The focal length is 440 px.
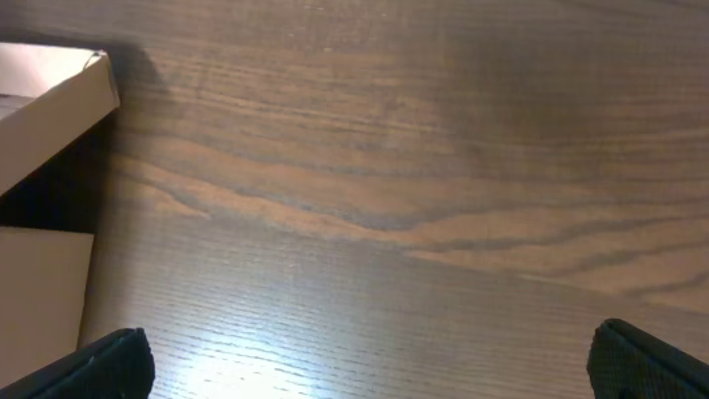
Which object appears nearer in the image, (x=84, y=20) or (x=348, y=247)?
(x=348, y=247)

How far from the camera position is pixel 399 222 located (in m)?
0.294

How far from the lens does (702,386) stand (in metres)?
0.065

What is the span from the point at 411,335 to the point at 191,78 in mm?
241

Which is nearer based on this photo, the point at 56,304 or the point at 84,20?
the point at 56,304

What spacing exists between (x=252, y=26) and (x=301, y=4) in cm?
4.0

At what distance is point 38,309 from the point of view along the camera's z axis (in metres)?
0.274

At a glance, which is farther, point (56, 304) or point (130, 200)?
point (130, 200)

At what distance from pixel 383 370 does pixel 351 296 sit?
5.3cm

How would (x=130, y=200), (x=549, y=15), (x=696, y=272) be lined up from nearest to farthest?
(x=696, y=272) → (x=549, y=15) → (x=130, y=200)

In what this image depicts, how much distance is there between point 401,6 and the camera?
0.310 meters

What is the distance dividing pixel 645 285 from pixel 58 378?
311mm

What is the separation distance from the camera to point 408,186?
0.296 metres

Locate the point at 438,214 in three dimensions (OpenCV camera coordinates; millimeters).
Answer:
(57, 10, 292)

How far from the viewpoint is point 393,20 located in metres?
0.309

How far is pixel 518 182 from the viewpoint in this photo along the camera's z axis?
288 millimetres

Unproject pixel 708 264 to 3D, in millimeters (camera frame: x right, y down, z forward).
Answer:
(227, 42, 269)

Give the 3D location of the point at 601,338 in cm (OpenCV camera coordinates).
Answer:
(5.2, 2.9, 8.9)

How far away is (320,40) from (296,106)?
5.1 cm

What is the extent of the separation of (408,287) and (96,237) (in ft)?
0.745

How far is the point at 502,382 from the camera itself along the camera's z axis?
27.6 centimetres

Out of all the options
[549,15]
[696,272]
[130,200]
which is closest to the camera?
[696,272]

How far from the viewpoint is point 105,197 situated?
0.320 meters
